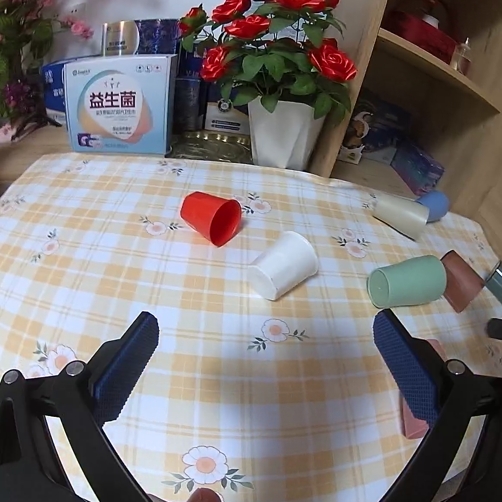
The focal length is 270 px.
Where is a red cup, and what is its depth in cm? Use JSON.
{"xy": [212, 214], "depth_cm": 31.9}
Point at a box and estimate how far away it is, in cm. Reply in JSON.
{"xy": [118, 101], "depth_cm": 46.8}
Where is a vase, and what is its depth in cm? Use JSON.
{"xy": [284, 135], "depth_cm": 48.6}
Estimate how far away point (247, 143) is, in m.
0.68
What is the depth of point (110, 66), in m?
0.41
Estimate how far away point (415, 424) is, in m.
0.21
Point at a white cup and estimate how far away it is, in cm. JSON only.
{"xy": [291, 259], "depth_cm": 29.4}
